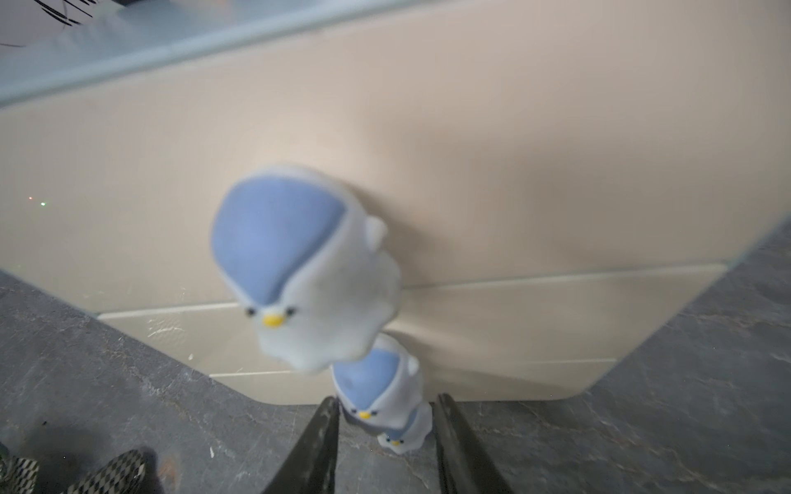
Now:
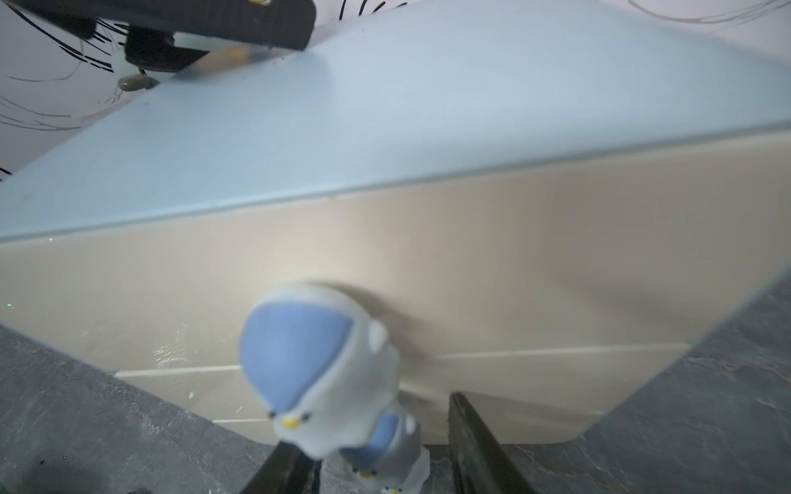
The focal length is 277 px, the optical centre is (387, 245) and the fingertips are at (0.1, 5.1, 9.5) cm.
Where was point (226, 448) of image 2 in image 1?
[227, 408]
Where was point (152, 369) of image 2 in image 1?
[141, 309]
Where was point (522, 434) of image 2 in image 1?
[526, 391]
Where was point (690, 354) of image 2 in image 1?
[702, 311]
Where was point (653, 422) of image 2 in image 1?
[662, 378]
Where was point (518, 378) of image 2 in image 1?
[527, 318]
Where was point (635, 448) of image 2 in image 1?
[643, 403]
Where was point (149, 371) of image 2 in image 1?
[138, 312]
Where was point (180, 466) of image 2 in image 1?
[180, 425]
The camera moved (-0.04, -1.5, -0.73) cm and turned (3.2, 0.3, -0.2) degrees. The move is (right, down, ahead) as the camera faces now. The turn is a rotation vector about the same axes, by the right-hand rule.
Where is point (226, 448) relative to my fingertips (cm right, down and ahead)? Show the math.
Match in image 1: (227, 408)
Lens distortion: small, but non-square pixels can throw off triangulation
Depth ≈ 17.3 cm
Right of the camera ≈ -10.0 cm
Down from the camera ≈ 11.9 cm
From the fingertips = (right, down, depth) − fingertips = (-10.0, 11.9, 17.3) − (0.1, 5.1, 9.5) = (-10.1, 6.8, 7.8) cm
Between the fingers? no
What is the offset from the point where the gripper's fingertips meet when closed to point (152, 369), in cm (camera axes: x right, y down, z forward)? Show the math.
Match in image 1: (141, 309)
Lens distortion: small, but non-square pixels can throw off triangulation
Depth ≈ 8.7 cm
Right of the camera ≈ -7.4 cm
Down from the camera ≈ 3.6 cm
From the fingertips = (right, down, depth) − fingertips = (-7.4, 3.6, 8.7) − (0.1, 5.1, 9.5) = (-7.5, -1.5, -0.8) cm
Between the fingers? no
